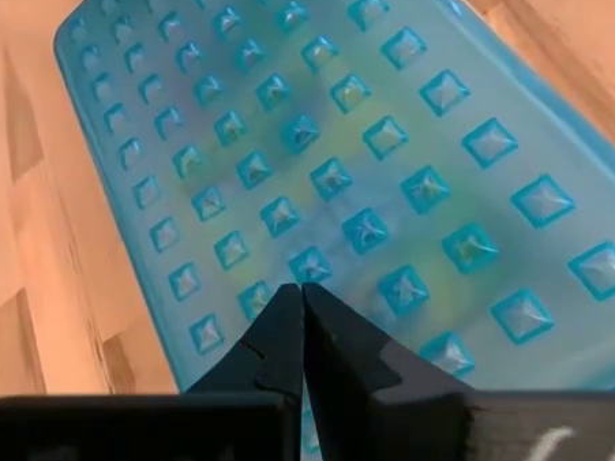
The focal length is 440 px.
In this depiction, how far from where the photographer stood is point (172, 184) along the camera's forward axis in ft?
0.532

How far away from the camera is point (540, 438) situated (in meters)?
0.038

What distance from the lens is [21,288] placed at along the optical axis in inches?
8.94

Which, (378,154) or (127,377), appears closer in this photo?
(378,154)

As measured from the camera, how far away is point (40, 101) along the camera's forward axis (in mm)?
251

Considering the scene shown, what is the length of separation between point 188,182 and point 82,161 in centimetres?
10.6

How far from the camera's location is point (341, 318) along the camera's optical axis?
0.085 metres

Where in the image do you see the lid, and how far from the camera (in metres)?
[367, 225], 0.134 metres

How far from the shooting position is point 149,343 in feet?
0.632

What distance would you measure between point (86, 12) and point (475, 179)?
184mm

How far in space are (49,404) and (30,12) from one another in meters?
0.330

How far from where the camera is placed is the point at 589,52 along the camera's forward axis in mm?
152

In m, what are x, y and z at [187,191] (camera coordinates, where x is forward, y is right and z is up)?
(0.159, -0.045, 0.014)

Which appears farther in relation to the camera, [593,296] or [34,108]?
[34,108]

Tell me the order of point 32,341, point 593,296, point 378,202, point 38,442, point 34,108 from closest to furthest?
point 38,442 → point 593,296 → point 378,202 → point 32,341 → point 34,108

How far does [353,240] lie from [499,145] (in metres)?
0.047

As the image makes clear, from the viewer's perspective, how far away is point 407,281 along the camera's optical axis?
12.6 cm

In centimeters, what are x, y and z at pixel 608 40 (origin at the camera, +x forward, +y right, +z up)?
(15.1, 9.7, 6.2)
